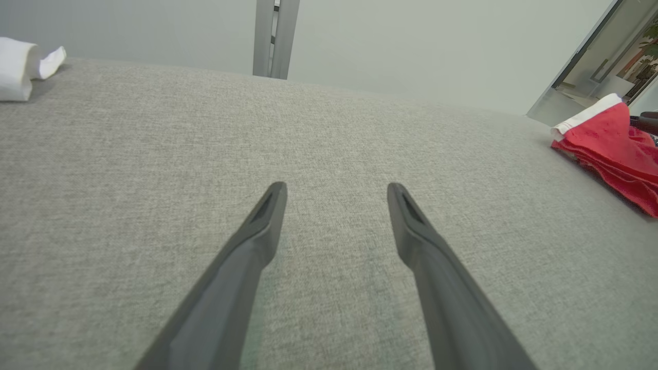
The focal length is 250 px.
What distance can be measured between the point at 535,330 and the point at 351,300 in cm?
9.8

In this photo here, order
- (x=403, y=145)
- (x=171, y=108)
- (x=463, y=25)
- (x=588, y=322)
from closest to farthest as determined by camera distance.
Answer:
(x=588, y=322) < (x=171, y=108) < (x=403, y=145) < (x=463, y=25)

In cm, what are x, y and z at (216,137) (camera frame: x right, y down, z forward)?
(-7.4, -2.6, 16.3)

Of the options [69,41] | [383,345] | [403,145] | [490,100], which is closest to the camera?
[383,345]

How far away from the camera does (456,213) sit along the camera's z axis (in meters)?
0.168

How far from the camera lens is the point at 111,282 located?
8.8 centimetres

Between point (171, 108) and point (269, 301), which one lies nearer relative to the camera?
point (269, 301)

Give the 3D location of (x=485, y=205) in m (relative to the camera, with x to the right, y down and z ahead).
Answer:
(0.115, 0.021, 0.183)

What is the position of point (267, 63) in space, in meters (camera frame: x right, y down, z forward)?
(-0.135, -0.248, 0.544)

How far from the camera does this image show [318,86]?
0.953ft

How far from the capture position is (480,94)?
2.656 ft

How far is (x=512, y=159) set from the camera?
0.859 ft

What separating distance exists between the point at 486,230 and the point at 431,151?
8.4cm

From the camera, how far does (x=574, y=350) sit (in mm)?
118

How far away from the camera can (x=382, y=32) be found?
0.572 meters

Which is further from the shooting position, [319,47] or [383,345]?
[319,47]

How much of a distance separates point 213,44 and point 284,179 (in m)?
0.470

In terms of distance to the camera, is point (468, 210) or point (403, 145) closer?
point (468, 210)

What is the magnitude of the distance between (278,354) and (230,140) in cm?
12.6

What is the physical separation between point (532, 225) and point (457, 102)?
72.4cm

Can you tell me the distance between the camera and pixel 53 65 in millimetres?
176

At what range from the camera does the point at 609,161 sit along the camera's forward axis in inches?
10.98

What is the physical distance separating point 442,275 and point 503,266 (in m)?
0.111
